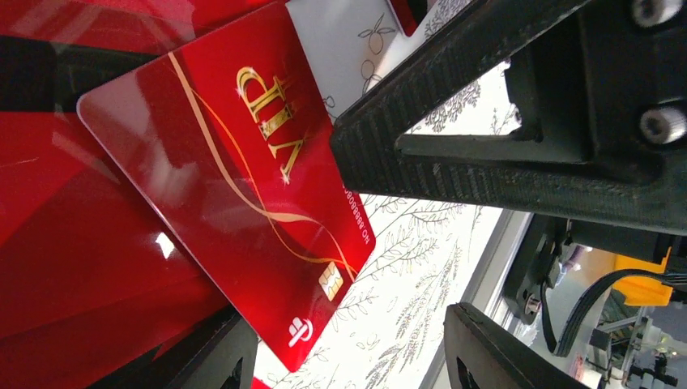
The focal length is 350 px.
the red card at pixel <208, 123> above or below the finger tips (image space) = above
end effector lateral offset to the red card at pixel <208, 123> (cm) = left: 3.2
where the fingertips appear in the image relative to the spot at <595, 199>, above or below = below
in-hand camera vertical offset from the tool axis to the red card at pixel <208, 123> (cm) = up: 5.3
